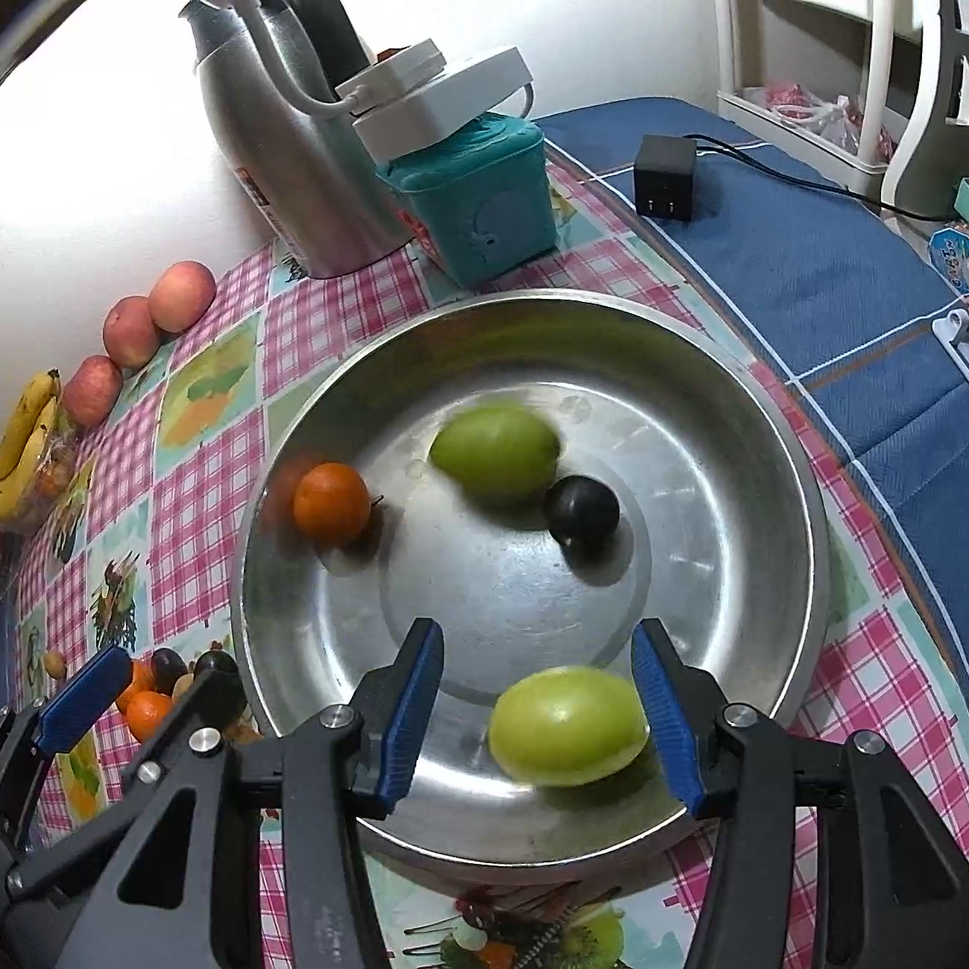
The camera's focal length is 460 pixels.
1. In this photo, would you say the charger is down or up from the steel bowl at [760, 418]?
Up.
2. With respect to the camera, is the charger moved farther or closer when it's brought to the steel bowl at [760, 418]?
Closer.
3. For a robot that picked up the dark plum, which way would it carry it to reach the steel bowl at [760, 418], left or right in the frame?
Right.
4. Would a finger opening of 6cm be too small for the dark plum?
Nope.
